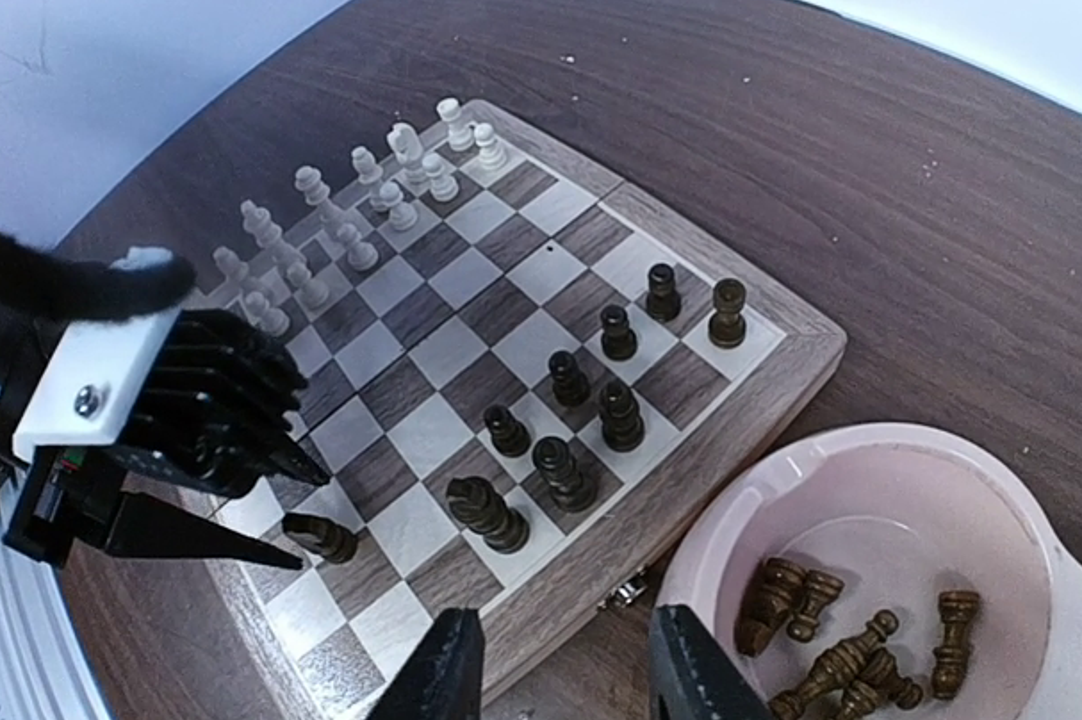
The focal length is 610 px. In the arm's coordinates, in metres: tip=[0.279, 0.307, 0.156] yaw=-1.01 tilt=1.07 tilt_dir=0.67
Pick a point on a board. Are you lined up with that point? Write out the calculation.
Board: pixel (501, 277)
Going straight down, the gripper lands at: (642, 672)
Offset right in the image ≈ -0.052 m
Offset up in the image ≈ 0.180 m
Image right, in the arm's axes = (cos(yaw), sin(yaw)) = (cos(-1.01), sin(-1.01)) = (0.532, -0.847)
Image up, in the arm's axes = (-sin(yaw), cos(yaw)) = (0.847, 0.532)
Move = offset right × image right + offset up × image up = -0.052 × (0.532, -0.847) + 0.180 × (0.847, 0.532) = (0.125, 0.140) m
Target = tip + move = (0.279, 0.307) + (0.125, 0.140) = (0.404, 0.447) m
Length of the move = √(0.125² + 0.140²) = 0.188 m
Lined up (within 0.02 m)? 0.188 ≥ 0.02, so no
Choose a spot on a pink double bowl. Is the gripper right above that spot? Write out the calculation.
Pink double bowl: pixel (901, 508)
Going straight down, the gripper lands at: (642, 672)
Offset right in the image ≈ 0.109 m
Offset up in the image ≈ 0.048 m
Image right, in the arm's axes = (cos(yaw), sin(yaw)) = (cos(-1.01), sin(-1.01)) = (0.532, -0.847)
Image up, in the arm's axes = (-sin(yaw), cos(yaw)) = (0.847, 0.532)
Move = offset right × image right + offset up × image up = 0.109 × (0.532, -0.847) + 0.048 × (0.847, 0.532) = (0.099, -0.067) m
Target = tip + move = (0.279, 0.307) + (0.099, -0.067) = (0.378, 0.240) m
Length of the move = √(0.099² + (-0.067)²) = 0.120 m
Lined up (within 0.02 m)? 0.120 ≥ 0.02, so no
